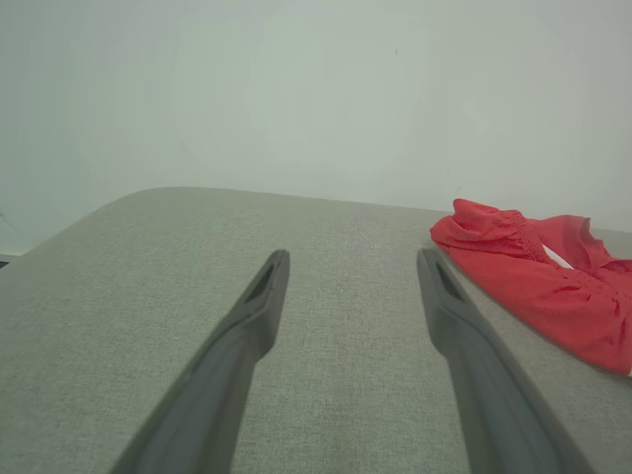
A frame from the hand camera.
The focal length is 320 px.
Question: For pixel (426, 276) and pixel (156, 374), which is farther from the camera?
Answer: Pixel (156, 374).

Question: Is pixel (430, 83) less than 0.5 m away from where the picture was taken? (Y/N)
Answer: N.

Question: Given 0.3 m, is pixel (332, 104) nearer the camera than that? (Y/N)
Answer: N.

Question: If I'm looking through this camera, how far away is pixel (450, 37)?
Answer: 0.558 m.

Question: What depth would a depth sensor at the camera report for pixel (219, 276)?
Answer: 0.312 m.

Question: I want to know how far pixel (303, 179) is from the camera.
Answer: 0.688 m.

